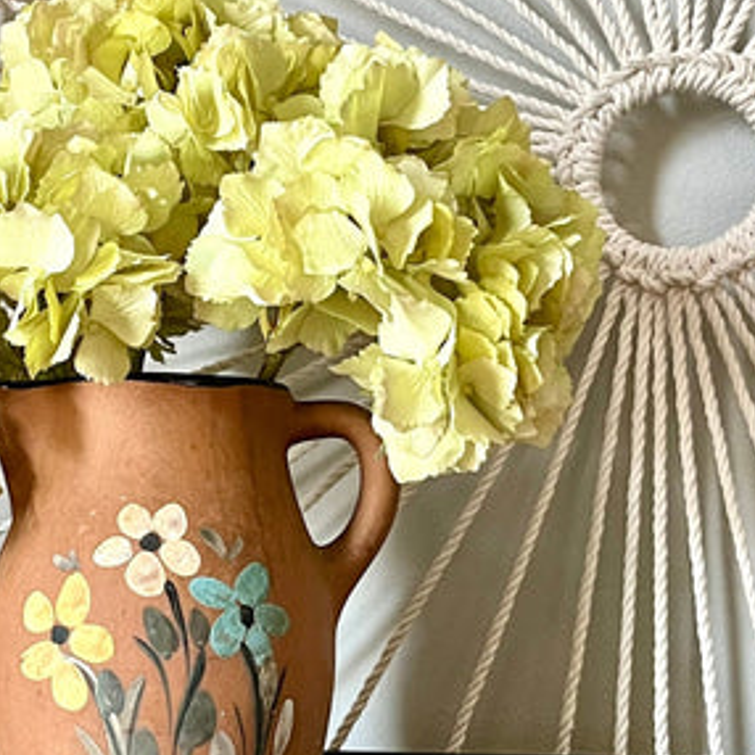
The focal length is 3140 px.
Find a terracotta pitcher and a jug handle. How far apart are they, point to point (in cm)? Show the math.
Terracotta pitcher: pixel (164, 611), depth: about 132.7 cm
Jug handle: pixel (368, 492), depth: about 140.2 cm
Difference across the image: about 10.2 cm
Depth difference = 140.2 - 132.7 = 7.5 cm
Distance = sqrt(difference across the image^2 + depth difference^2) = sqrt(10.2^2 + 7.5^2) = 12.7 cm
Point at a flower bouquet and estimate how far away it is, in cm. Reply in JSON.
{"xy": [186, 238], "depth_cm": 136.0}
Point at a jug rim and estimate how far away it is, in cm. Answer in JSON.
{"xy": [141, 378], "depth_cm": 135.9}
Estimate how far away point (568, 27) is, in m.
1.567
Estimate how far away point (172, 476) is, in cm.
134.9
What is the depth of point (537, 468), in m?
1.567
